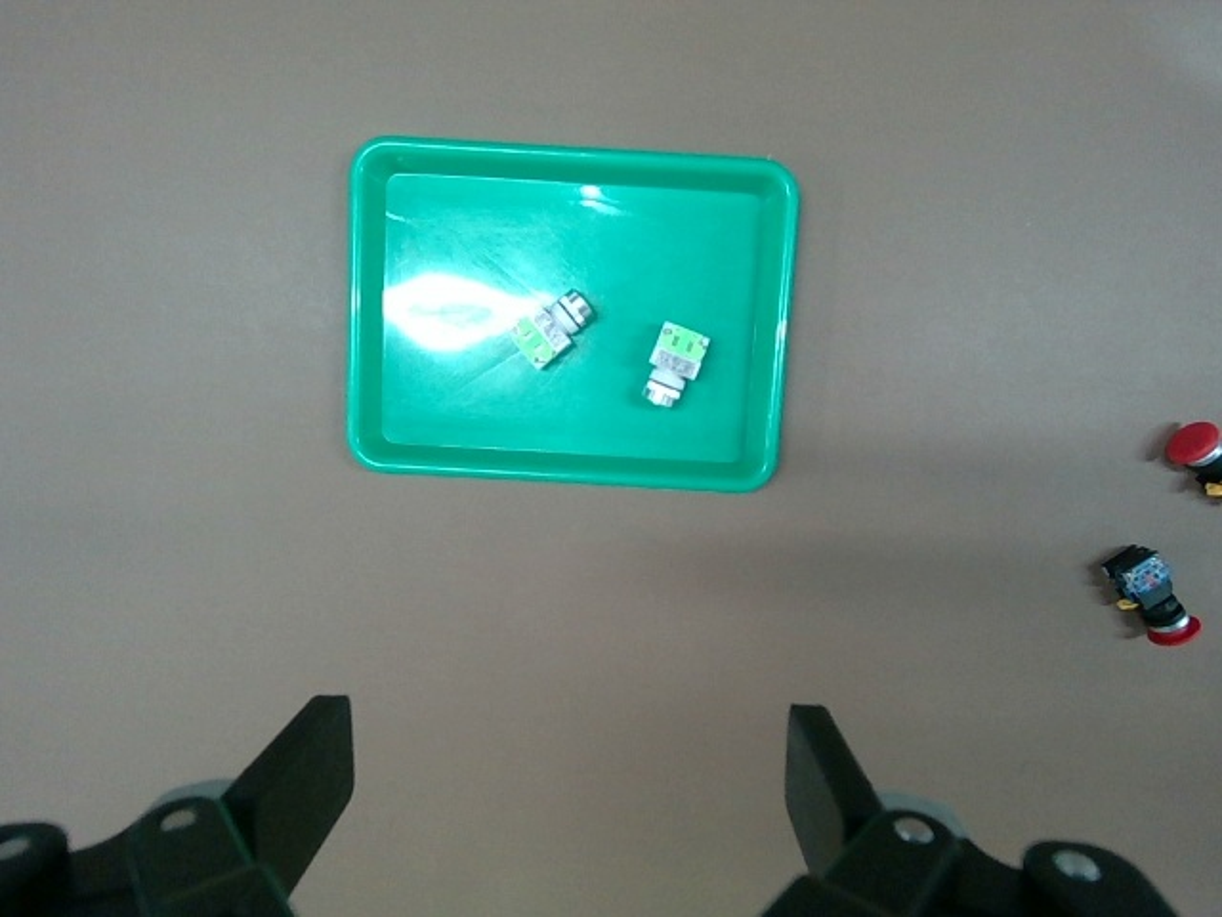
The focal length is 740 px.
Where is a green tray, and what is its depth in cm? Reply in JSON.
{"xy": [472, 234], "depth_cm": 58.0}
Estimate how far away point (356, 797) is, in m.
0.643
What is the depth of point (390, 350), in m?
0.592
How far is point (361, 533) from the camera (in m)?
0.611
